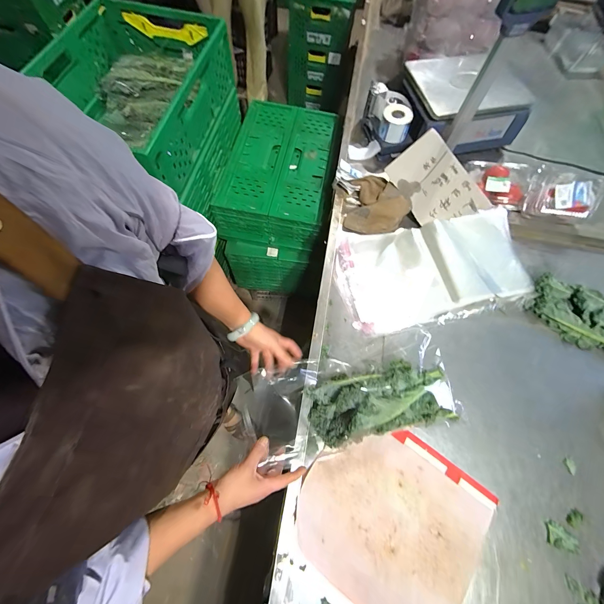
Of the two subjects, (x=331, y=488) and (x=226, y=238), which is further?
(x=226, y=238)

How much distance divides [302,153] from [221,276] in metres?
0.754

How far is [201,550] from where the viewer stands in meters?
1.084

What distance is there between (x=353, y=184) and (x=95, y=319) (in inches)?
29.07

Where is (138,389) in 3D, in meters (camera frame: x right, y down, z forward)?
(-0.146, 0.078, 0.243)

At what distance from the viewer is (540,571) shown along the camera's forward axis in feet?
1.628

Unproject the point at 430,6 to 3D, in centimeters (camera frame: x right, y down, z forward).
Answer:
(40.6, -93.2, 86.1)

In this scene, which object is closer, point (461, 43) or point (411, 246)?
point (411, 246)

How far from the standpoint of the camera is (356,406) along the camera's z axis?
0.533m

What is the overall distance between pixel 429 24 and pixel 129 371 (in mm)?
1318

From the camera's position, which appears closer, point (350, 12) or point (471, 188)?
point (471, 188)

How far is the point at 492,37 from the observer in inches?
37.46

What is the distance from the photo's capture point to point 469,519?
522 millimetres

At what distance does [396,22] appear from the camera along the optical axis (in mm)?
1175

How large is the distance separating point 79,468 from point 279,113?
48.33 inches

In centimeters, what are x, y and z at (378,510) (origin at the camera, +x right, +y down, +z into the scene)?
(14.8, 40.3, 52.7)

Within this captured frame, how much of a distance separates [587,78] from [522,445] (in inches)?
58.39

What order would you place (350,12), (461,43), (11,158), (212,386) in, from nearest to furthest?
(11,158) < (212,386) < (461,43) < (350,12)

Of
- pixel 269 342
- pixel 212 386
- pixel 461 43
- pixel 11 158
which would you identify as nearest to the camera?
pixel 11 158

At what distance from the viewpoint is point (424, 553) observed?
0.502 meters

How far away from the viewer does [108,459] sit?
22.7cm

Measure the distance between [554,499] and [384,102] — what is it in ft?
3.540

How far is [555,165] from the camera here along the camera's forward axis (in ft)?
2.389
